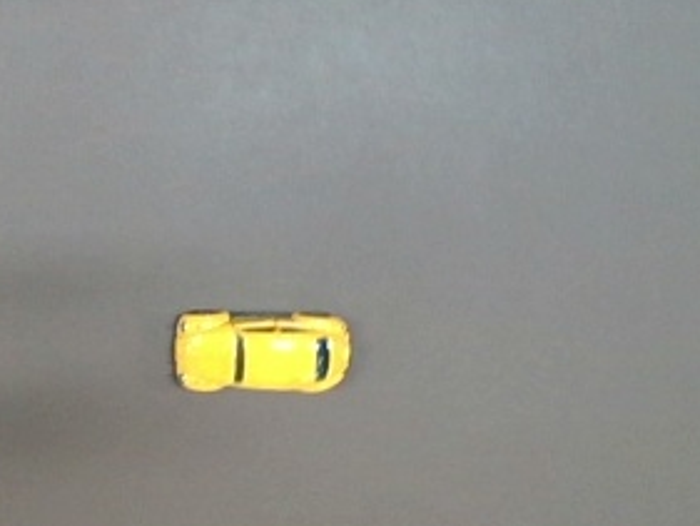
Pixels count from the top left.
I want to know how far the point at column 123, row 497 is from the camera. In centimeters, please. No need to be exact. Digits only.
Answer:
60
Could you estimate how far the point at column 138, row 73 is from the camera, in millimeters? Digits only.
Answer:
569
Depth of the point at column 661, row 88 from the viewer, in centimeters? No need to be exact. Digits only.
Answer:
63
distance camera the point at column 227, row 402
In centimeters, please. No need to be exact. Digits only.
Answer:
61
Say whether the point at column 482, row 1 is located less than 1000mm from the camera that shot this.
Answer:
Yes
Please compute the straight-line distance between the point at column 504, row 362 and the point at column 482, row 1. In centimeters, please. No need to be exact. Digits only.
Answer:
22
